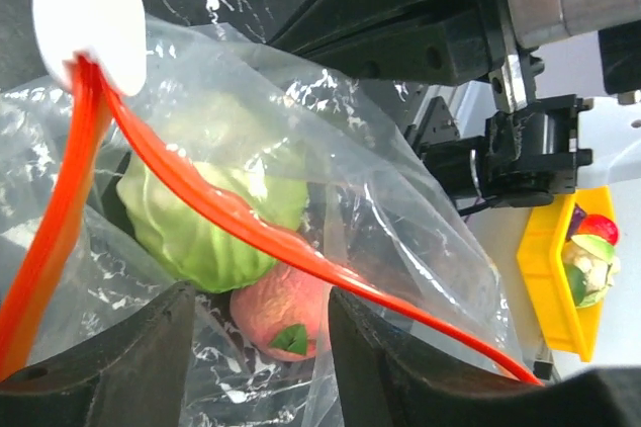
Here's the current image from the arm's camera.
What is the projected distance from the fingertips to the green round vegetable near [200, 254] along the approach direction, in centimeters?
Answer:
4.7
